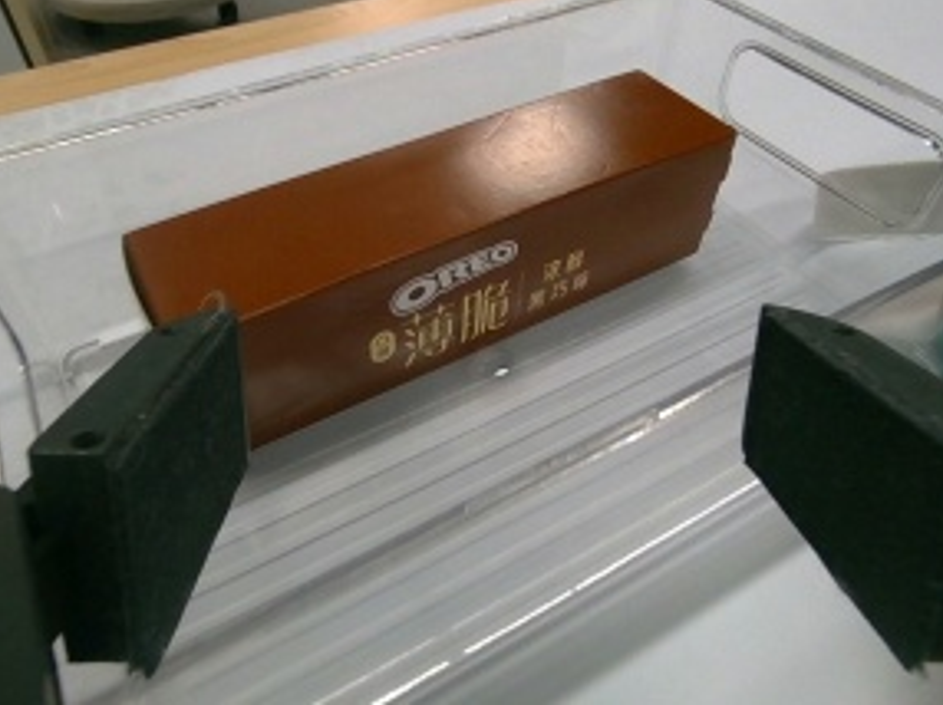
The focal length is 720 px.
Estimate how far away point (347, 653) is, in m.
0.17
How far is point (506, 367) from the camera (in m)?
0.24
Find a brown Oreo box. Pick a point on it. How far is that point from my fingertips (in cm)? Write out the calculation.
Where the fingertips would meet: at (483, 357), depth ~ 11.4 cm
Brown Oreo box: at (433, 261), depth ~ 19.5 cm
Forward = object depth - fingertip depth = 19.5 - 11.4 = 8.1 cm
Right of the fingertips ~ -0.7 cm
Down from the fingertips ~ -2.1 cm
Distance = sqrt(forward**2 + right**2 + down**2) = sqrt(8.1**2 + (-0.7)**2 + (-2.1)**2) = 8.4 cm
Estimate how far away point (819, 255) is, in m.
0.27
